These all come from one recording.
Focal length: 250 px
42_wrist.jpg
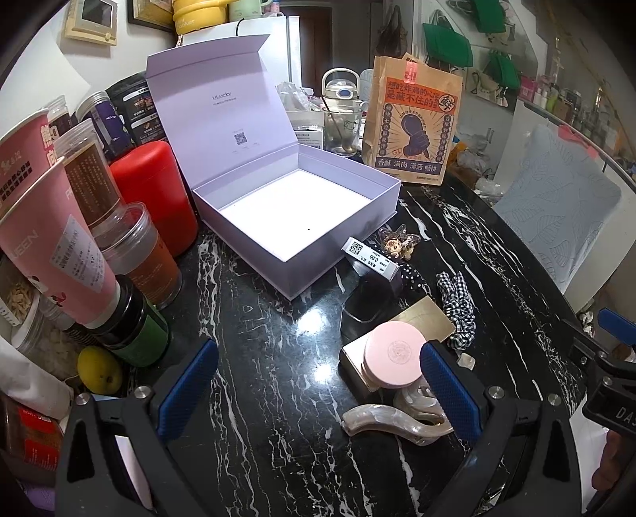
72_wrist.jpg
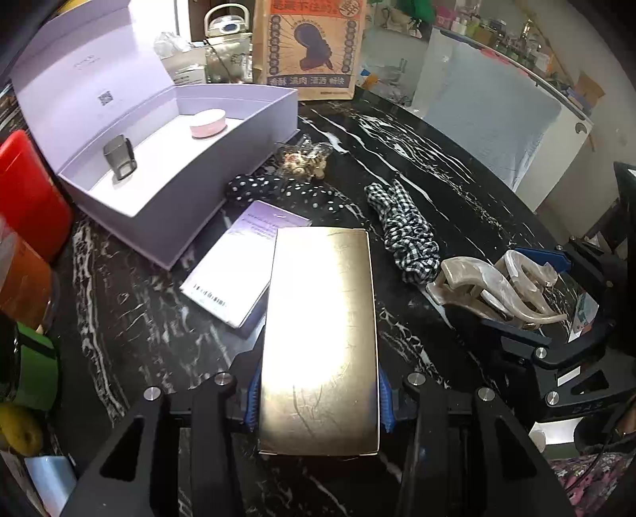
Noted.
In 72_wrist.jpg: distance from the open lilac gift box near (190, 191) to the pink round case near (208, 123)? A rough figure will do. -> 15 centimeters
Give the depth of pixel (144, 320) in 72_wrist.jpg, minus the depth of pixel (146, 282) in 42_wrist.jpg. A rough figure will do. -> -8 centimeters
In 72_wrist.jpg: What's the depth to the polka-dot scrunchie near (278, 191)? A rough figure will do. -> 18 centimeters
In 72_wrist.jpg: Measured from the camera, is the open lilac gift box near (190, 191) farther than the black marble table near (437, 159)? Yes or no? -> no
